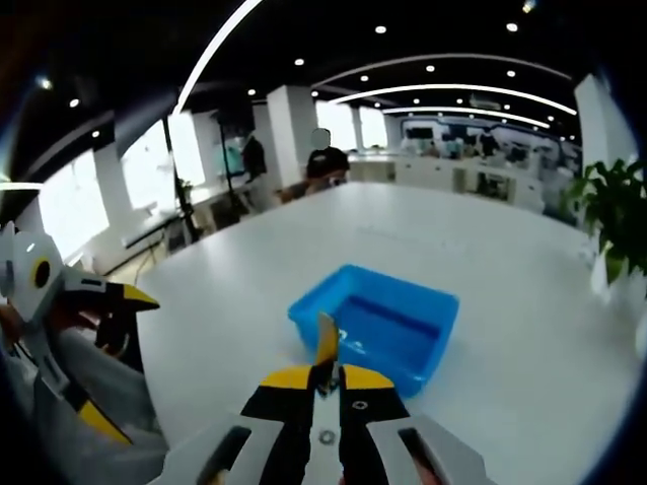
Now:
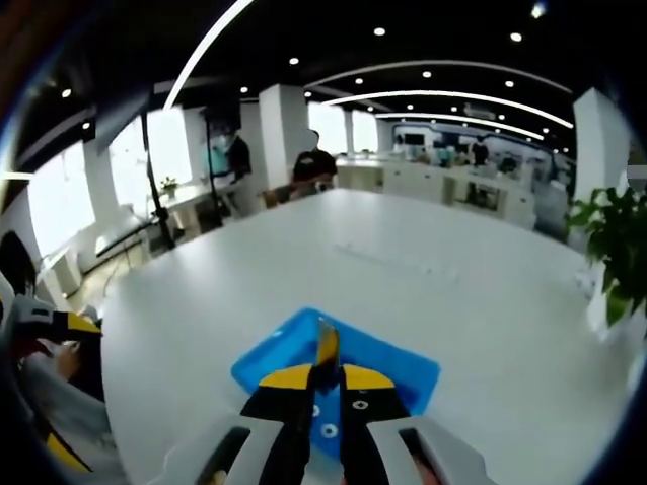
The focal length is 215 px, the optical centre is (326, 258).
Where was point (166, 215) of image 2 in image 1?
[192, 210]
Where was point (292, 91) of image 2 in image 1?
[299, 92]
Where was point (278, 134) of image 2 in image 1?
[288, 134]
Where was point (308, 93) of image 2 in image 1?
[315, 93]
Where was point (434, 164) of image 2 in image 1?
[444, 157]
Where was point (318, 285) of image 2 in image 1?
[347, 259]
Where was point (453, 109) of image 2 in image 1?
[459, 101]
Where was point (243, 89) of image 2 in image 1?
[251, 92]
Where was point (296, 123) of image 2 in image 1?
[305, 122]
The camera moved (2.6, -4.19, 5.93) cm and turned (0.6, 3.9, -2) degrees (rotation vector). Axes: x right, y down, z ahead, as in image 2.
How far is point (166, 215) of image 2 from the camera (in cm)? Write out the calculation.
Match in image 1: (192, 210)
Lens distortion: too large to triangulate
Depth ≈ 72.8 cm
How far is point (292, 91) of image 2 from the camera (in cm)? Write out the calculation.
Match in image 1: (299, 92)
Lens distortion: too large to triangulate
Depth ≈ 298.8 cm
